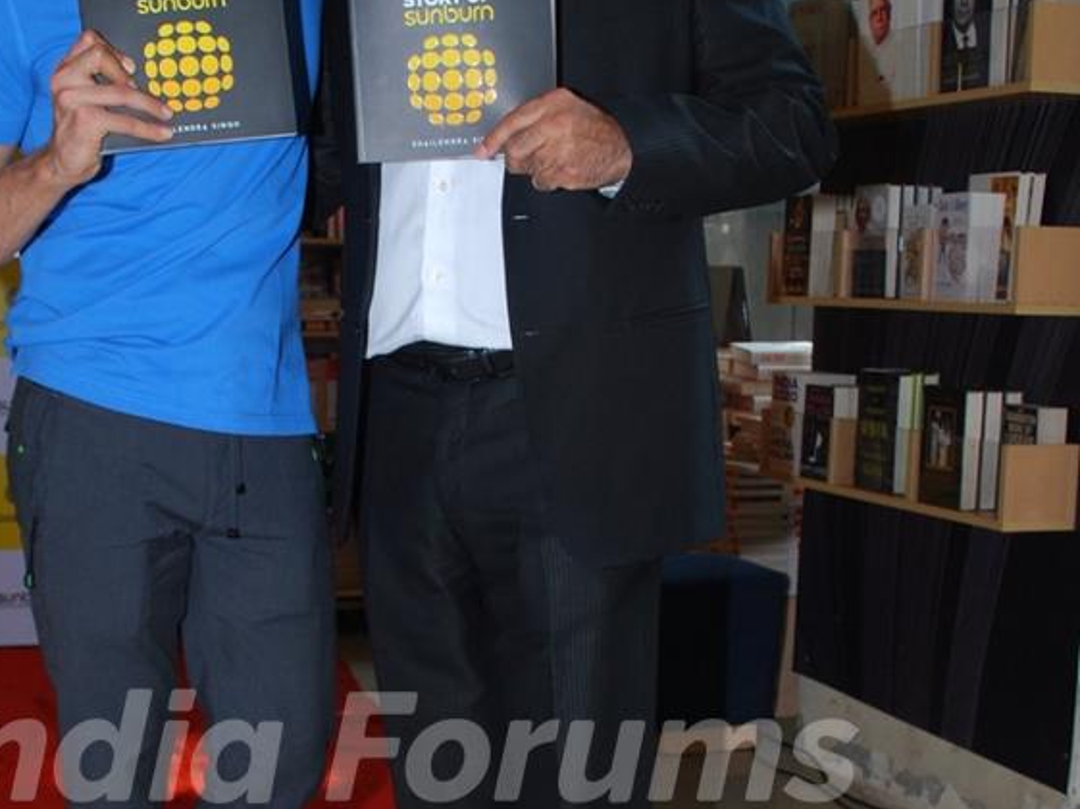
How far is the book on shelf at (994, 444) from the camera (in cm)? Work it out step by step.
Opposite edges: (1004, 394), (980, 512)
Actual size ≈ 22.2 cm
Apparent size = √((1004 - 980)² + (512 - 394)²) = 120 px
Focal length ≈ 1700 px
Depth = focal length · actual size / apparent size = 1700 · 22.2 / 120 = 314.5 cm
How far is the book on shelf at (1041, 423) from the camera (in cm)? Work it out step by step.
Opposite edges: (1003, 423), (1070, 423)
Actual size ≈ 12.1 cm
Apparent size = 1070 - 1003 = 67 px
Depth = focal length · actual size / apparent size = 1700 · 12.1 / 67 = 307.0 cm
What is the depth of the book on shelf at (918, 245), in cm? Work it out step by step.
Opposite edges: (921, 187), (914, 301)
Actual size ≈ 22.2 cm
Apparent size = √((921 - 914)² + (301 - 187)²) = 114 px
Depth = focal length · actual size / apparent size = 1700 · 22.2 / 114 = 331.1 cm
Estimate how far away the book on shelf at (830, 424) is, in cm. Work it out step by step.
Opposite edges: (832, 375), (823, 485)
Actual size ≈ 23.1 cm
Apparent size = √((832 - 823)² + (485 - 375)²) = 110 px
Depth = focal length · actual size / apparent size = 1700 · 23.1 / 110 = 357.0 cm
